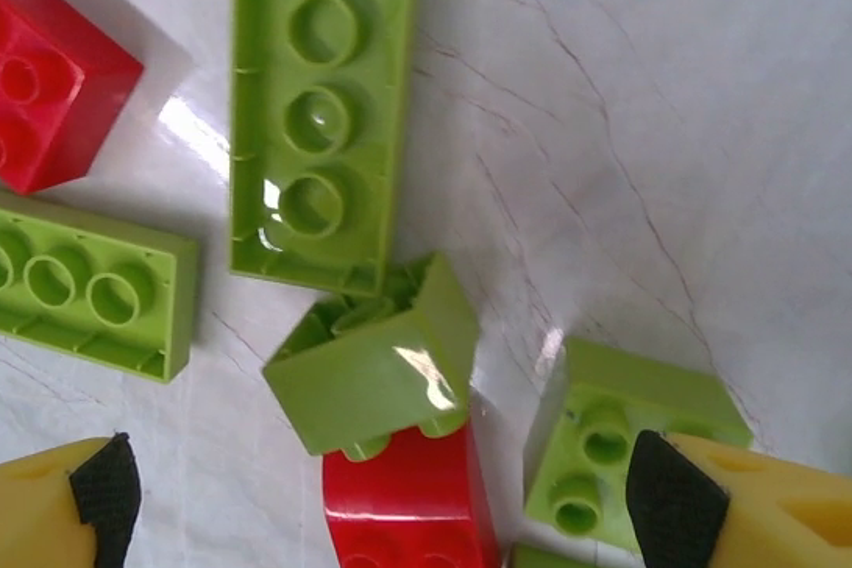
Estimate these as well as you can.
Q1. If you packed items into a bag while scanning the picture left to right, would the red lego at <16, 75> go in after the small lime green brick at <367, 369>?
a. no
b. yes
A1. a

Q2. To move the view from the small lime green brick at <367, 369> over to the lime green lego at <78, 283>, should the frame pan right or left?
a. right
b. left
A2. b

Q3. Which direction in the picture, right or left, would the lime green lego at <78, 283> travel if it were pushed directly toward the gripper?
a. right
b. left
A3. a

